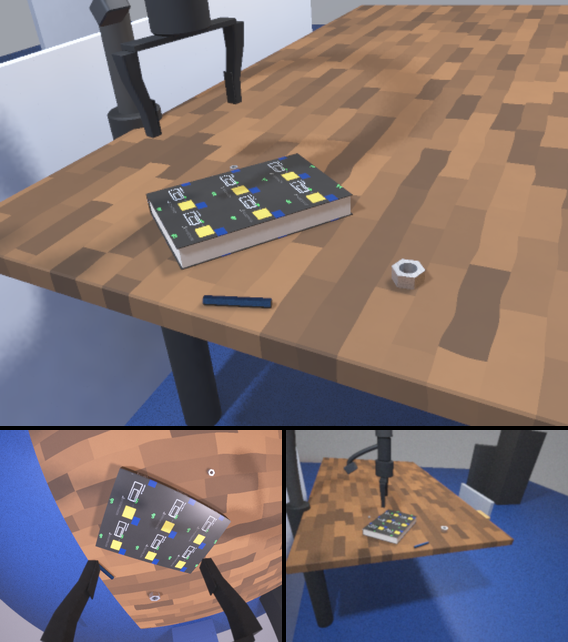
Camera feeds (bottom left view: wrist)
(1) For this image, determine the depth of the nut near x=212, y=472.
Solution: 18.7cm.
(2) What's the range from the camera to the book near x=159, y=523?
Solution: Depth: 21.3cm.
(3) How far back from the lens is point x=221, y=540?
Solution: Point x=221, y=540 sits about 26.4cm away.
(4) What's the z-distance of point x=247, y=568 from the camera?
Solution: The depth is 32.1cm.
